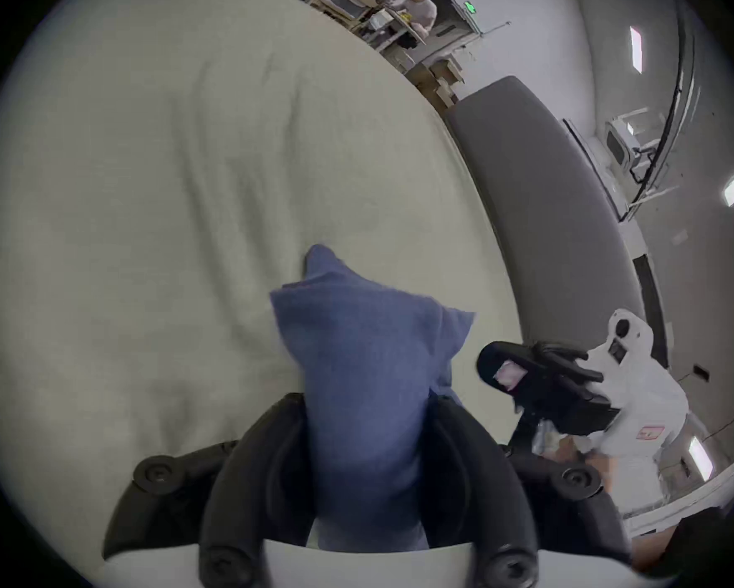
1. Estimate the distance from the camera to the point at x=373, y=259. I need it in cm. Tell me briefly.
The depth is 26.0cm.
2. Which of these is closer to the viewer: the point at x=497, y=408 or the point at x=187, y=345? Tell me briefly.
The point at x=187, y=345, it seems.
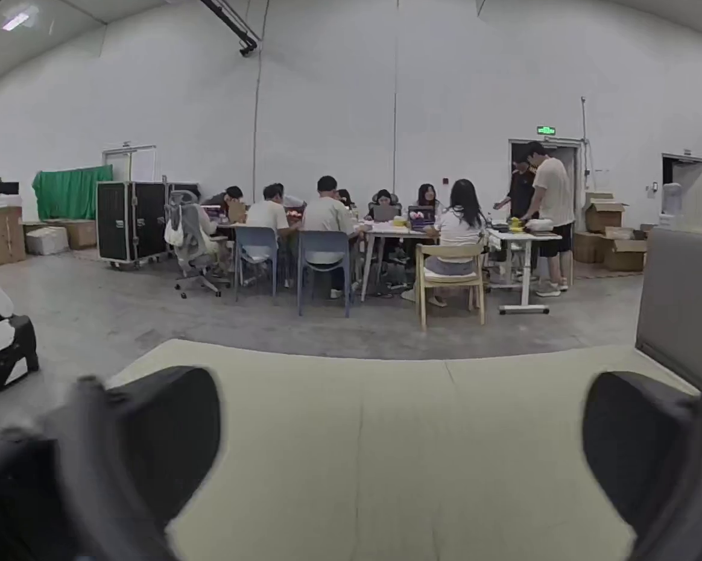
3. Estimate the distance from the camera to the point at x=289, y=488. I need it in cm. Tell me briefly.
The depth is 68.9cm.
4. Which of these is closer to the viewer: the point at x=127, y=278 or the point at x=480, y=103? Tell me briefly.
The point at x=127, y=278, it seems.
